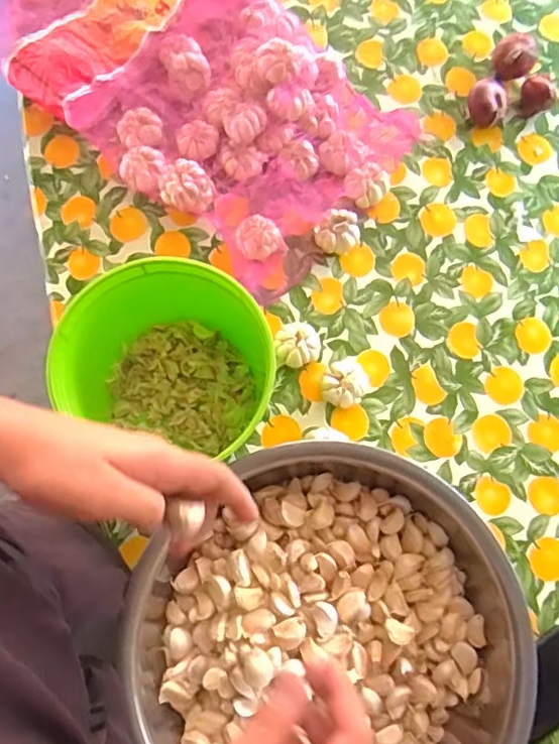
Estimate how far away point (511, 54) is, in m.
0.810
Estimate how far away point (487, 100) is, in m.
0.790
